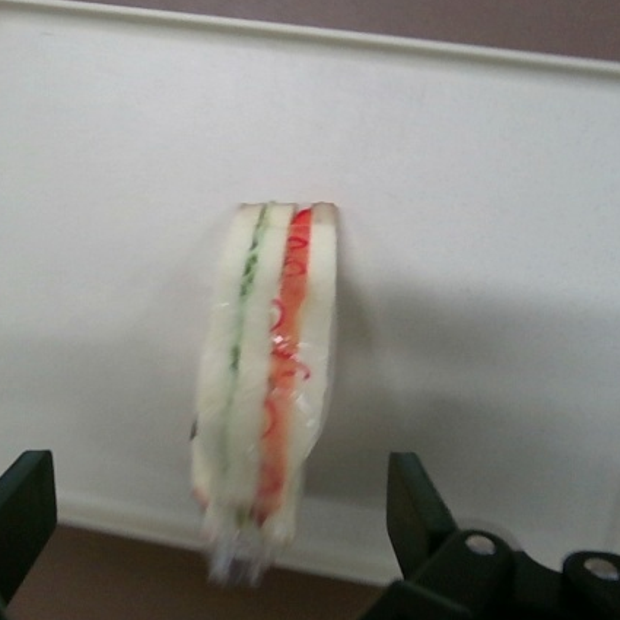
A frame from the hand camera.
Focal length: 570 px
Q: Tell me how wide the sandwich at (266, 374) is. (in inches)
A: Probably around 2.0 inches.
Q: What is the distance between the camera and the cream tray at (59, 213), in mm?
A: Estimated at 285 millimeters.
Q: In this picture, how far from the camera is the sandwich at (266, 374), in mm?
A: It's about 211 millimeters away.
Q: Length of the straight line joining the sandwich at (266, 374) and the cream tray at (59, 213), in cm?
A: Estimated: 14.6 centimeters.
